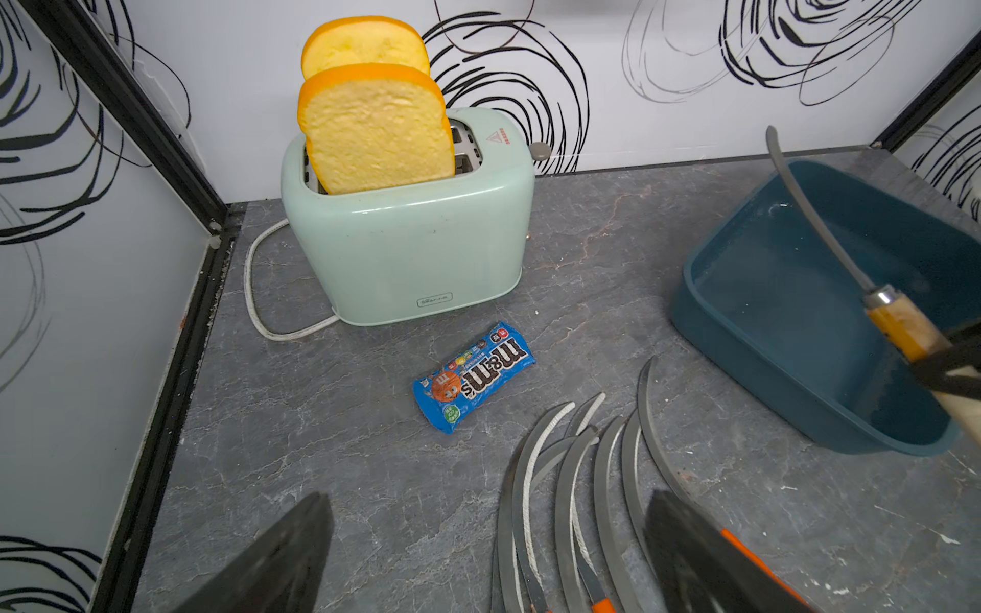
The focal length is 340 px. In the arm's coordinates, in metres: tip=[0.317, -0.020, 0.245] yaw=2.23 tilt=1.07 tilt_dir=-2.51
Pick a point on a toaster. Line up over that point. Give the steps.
Toaster: pixel (417, 250)
Going straight down, the gripper lands at: (475, 540)
Error right in the picture ≈ -0.056 m
Error up in the picture ≈ 0.203 m
Picture right, in the arm's axes = (cos(yaw), sin(yaw)) = (cos(2.23), sin(2.23)) = (-0.612, 0.790)
Picture up, in the arm's axes = (-sin(yaw), cos(yaw)) = (-0.790, -0.612)
Move = error right * picture right + error up * picture up = -0.056 * (-0.612, 0.790) + 0.203 * (-0.790, -0.612) = (-0.126, -0.168) m
New position = tip + move = (0.317, -0.020) + (-0.126, -0.168) = (0.191, -0.188) m
Length of the move = sqrt((-0.126)^2 + (-0.168)^2) = 0.210 m
Lined up already (within 0.02 m)? 0.210 >= 0.02, so no
